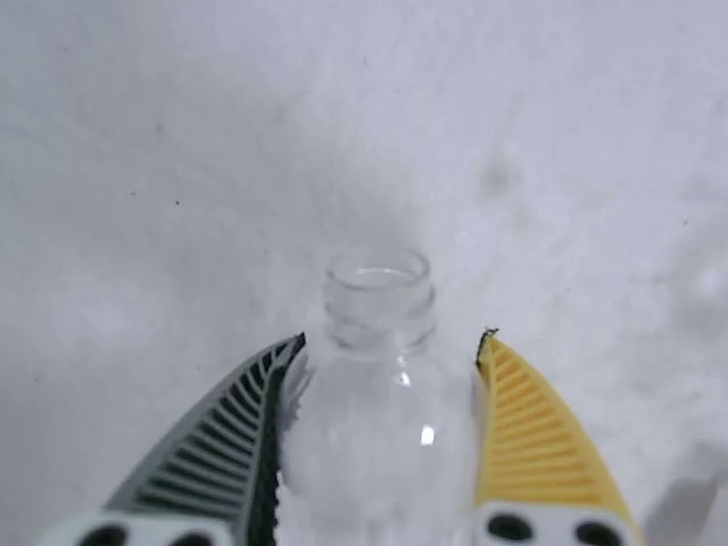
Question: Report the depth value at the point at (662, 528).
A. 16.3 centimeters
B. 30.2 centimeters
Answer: A

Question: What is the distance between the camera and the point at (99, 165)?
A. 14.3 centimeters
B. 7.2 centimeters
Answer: A

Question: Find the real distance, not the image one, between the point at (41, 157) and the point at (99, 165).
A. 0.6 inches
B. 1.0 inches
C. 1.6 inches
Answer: A

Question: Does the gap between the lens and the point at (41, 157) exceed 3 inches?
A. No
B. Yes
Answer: B

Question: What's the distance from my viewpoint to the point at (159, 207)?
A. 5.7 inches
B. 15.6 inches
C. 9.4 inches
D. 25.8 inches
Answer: A

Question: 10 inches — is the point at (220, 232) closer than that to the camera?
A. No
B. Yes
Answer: B

